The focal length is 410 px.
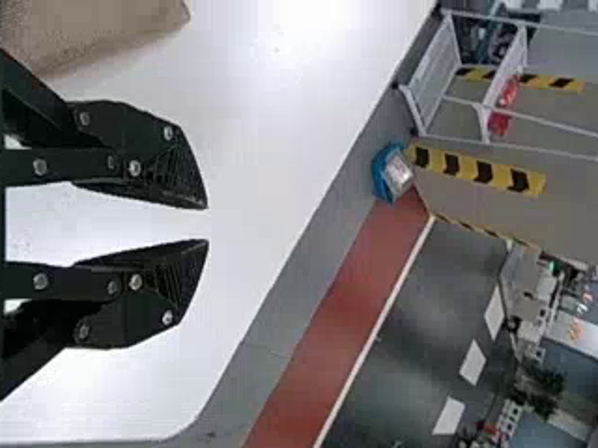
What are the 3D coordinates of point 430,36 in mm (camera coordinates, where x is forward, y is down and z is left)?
(2166, -1041, -730)

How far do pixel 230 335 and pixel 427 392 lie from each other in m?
4.79

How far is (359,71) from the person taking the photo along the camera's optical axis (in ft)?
1.73

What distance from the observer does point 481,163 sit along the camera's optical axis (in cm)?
209.5

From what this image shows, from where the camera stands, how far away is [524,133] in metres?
2.06

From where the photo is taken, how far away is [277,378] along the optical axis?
2.11 metres

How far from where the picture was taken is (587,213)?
1.85 meters

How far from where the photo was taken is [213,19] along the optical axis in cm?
36.0

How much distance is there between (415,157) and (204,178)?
2130 mm

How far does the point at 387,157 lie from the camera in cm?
211.8

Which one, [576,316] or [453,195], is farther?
[576,316]

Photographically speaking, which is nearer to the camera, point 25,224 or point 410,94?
point 25,224

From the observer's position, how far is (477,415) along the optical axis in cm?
818.6

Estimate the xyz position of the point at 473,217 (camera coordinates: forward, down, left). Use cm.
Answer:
(258.4, -4.3, -116.2)

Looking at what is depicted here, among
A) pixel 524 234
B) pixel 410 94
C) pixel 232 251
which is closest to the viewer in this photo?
pixel 232 251

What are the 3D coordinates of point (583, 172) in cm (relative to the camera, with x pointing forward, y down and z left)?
(182.1, -25.1, -138.6)

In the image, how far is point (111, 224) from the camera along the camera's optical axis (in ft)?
1.16

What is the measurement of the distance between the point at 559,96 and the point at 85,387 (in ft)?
8.11

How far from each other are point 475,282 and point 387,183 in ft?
10.96

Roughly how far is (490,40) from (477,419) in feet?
27.88

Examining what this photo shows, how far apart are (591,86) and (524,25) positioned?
1.684 feet

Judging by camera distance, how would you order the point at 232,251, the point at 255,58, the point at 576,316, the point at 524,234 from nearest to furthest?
the point at 255,58, the point at 232,251, the point at 524,234, the point at 576,316

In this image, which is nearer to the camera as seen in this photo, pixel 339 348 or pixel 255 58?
pixel 255 58
